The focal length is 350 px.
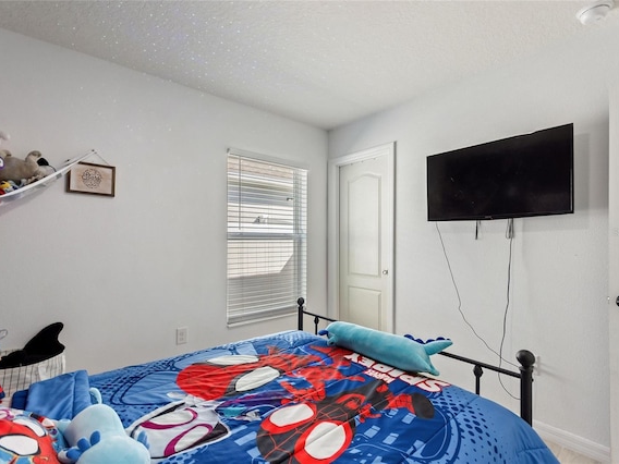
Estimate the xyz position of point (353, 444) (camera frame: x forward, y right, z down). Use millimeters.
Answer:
(1074, 136, 661)

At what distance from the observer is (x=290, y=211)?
3520 millimetres

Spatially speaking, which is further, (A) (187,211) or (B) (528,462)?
(A) (187,211)

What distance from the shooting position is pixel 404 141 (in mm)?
3048

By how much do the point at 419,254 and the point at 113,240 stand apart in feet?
7.73

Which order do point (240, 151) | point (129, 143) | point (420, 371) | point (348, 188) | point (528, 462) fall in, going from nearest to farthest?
point (528, 462) → point (420, 371) → point (129, 143) → point (240, 151) → point (348, 188)

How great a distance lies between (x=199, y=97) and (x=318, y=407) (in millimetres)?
2525

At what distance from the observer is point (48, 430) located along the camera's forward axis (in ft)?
3.09

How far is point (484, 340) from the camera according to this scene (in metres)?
2.50

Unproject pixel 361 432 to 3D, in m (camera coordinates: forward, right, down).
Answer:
(1.14, 0.17, 0.66)

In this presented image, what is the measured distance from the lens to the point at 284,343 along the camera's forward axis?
6.71 ft

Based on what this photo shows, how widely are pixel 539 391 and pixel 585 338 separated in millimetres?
458

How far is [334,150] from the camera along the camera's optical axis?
147 inches

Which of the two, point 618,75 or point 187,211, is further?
point 187,211

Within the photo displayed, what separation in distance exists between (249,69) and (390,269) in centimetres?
201

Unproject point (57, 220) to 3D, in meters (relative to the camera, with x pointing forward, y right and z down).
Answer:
(2.18, -1.62, -0.07)

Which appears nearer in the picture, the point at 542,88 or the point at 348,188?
the point at 542,88

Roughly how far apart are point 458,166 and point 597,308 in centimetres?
120

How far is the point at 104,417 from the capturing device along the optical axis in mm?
973

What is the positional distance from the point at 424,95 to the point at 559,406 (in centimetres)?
241

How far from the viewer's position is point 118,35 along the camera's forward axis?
2075 mm

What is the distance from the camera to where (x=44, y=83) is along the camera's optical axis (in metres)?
2.14

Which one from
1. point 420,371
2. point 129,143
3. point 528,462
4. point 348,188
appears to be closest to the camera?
point 528,462
